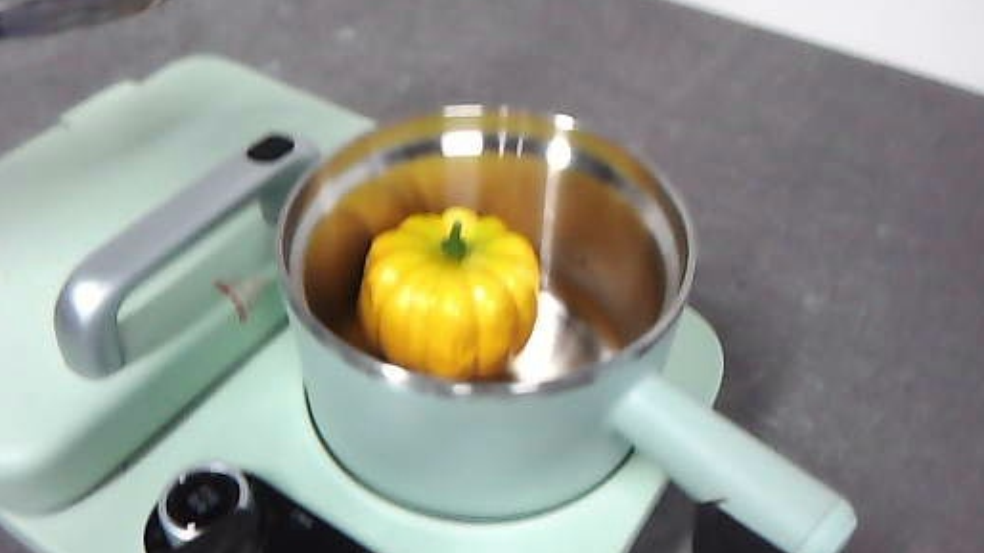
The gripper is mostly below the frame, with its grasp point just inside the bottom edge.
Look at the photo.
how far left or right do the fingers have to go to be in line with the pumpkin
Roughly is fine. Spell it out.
One centimetre to the left

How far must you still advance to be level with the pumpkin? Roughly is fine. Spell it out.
Twenty-three centimetres

